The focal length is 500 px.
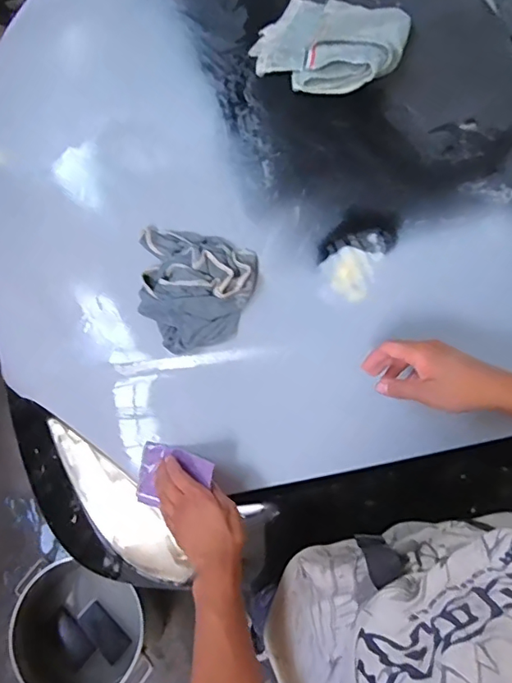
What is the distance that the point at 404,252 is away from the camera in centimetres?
72.4

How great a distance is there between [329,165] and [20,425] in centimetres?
79.3

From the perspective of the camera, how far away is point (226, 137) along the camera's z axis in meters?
0.833

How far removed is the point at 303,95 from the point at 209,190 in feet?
0.727

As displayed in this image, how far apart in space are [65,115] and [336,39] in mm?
490

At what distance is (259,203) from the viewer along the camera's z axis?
77.9 cm

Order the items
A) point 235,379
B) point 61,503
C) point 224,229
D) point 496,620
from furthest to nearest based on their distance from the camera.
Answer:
point 61,503
point 224,229
point 235,379
point 496,620

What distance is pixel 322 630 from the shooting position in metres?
0.489

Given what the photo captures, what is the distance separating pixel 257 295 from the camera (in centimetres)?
71.5

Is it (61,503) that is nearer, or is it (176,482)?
(176,482)

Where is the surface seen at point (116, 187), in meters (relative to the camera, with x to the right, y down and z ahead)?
(-0.240, -0.264, 0.853)

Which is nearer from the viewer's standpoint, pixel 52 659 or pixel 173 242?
pixel 173 242

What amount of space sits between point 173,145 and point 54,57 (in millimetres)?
393

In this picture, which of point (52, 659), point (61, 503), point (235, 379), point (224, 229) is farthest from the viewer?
point (52, 659)

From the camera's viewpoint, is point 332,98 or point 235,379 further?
point 332,98

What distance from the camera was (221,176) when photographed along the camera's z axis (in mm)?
818

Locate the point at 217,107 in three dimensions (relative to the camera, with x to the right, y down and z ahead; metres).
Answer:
(-0.067, -0.394, 0.856)

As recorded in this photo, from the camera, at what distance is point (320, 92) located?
2.744ft

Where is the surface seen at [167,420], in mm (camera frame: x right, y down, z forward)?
(-121, 108, 674)

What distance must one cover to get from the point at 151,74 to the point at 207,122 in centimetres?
18.2

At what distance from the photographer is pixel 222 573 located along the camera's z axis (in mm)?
513

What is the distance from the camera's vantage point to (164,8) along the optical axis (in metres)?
0.993

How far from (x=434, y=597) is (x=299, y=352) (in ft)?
1.288
